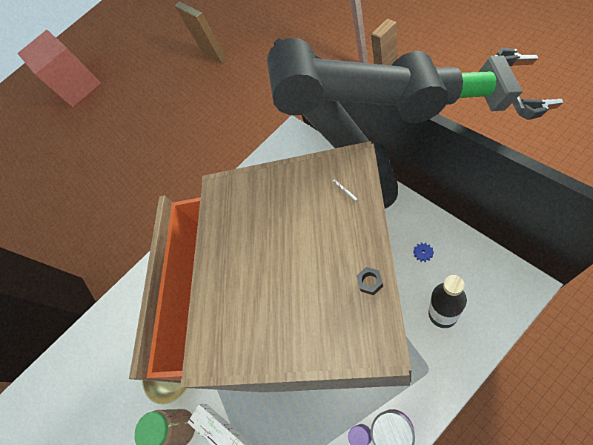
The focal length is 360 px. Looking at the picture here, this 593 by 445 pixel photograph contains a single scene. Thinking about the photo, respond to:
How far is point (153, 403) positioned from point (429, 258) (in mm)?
747

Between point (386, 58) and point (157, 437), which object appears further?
point (386, 58)

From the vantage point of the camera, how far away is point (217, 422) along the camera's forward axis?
2.509 ft

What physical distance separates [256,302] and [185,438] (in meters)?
0.460

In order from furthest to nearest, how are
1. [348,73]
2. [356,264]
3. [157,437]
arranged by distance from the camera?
1. [157,437]
2. [348,73]
3. [356,264]

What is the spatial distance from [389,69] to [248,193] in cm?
31.6

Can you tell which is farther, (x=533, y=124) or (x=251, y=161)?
(x=533, y=124)

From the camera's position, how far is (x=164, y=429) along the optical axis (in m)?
0.712

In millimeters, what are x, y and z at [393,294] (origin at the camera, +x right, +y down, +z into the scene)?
(132, 98, 487)

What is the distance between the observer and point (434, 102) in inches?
23.75

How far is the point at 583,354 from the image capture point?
1.365 meters

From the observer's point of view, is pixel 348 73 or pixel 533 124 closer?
pixel 348 73

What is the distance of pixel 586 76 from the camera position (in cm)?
186.8

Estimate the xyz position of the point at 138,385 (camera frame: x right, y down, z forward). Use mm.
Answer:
(-396, 409, 895)

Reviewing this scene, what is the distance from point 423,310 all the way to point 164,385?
2.109 feet

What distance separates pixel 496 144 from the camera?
0.650 m

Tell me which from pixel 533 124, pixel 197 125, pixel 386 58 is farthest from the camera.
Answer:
pixel 197 125

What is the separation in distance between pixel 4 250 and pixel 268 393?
1739 mm

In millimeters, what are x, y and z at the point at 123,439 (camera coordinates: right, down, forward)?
(-412, 516, 846)

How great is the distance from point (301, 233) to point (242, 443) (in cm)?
48.3

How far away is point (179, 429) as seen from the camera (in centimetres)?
75.0

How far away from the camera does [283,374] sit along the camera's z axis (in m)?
0.481

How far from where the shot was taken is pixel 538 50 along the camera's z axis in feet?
6.631
